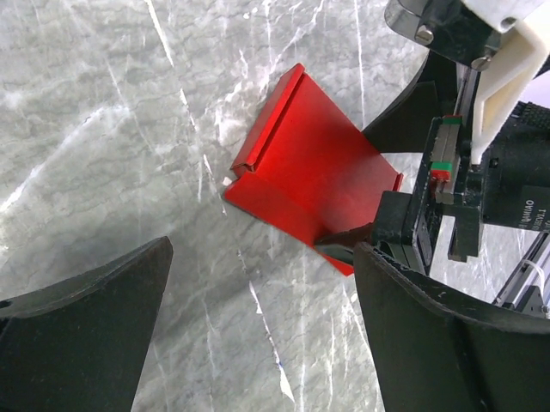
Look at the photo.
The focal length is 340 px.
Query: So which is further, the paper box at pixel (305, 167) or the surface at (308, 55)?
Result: the surface at (308, 55)
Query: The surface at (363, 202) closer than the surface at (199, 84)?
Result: no
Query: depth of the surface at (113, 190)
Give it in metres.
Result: approximately 0.172 meters
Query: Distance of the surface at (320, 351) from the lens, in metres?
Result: approximately 0.244 meters
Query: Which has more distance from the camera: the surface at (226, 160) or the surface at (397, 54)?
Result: the surface at (397, 54)
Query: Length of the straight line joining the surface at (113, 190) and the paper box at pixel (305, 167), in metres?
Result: approximately 0.114 meters
